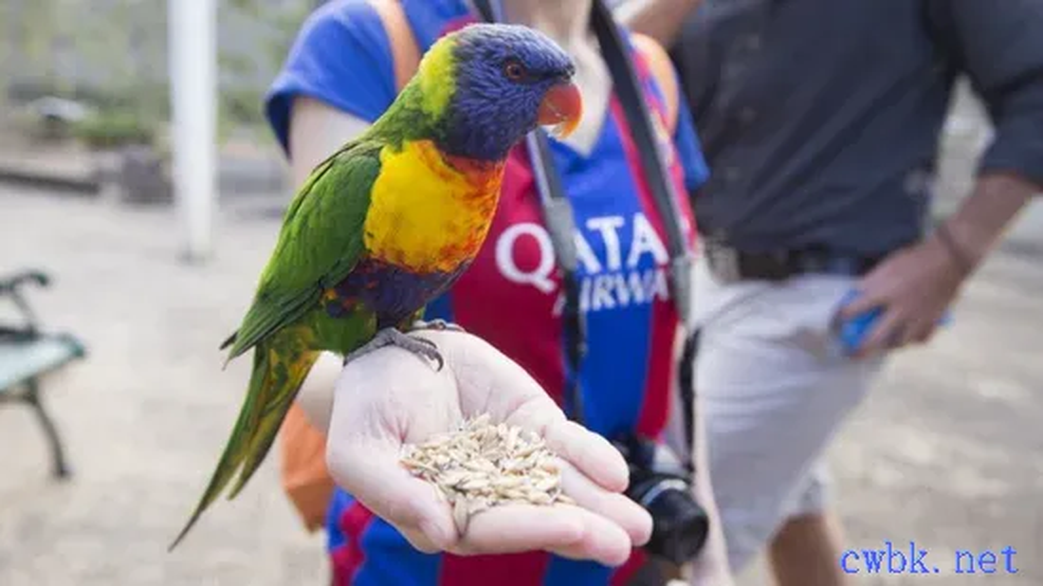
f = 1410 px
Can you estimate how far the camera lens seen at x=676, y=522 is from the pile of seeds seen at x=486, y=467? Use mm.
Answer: ~254mm.
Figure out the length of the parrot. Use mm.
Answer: ~267mm.
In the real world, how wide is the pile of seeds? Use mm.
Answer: ~69mm.
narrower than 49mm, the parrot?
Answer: No.
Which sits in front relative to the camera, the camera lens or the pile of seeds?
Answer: The pile of seeds.
